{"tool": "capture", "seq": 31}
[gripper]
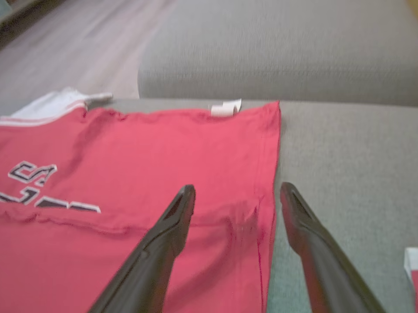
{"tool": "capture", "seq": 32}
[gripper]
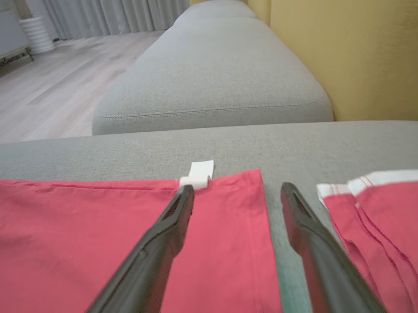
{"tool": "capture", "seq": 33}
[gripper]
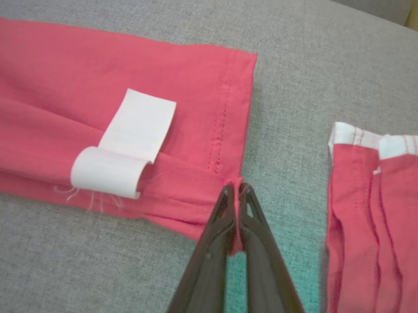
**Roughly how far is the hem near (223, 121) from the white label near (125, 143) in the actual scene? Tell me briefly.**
I'd say 5.0 centimeters.

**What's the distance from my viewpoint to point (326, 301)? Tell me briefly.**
I'd estimate 9.6 centimeters.

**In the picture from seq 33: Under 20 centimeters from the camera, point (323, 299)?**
yep

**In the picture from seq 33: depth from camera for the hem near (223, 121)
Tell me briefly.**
Somewhere near 11.8 centimeters.

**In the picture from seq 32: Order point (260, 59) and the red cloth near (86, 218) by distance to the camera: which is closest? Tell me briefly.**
Pretty sure it's the red cloth near (86, 218).

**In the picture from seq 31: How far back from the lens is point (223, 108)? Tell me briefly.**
Roughly 24.6 centimeters from the viewpoint.

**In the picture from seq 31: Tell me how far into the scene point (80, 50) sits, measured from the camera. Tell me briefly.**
Around 142.0 centimeters.

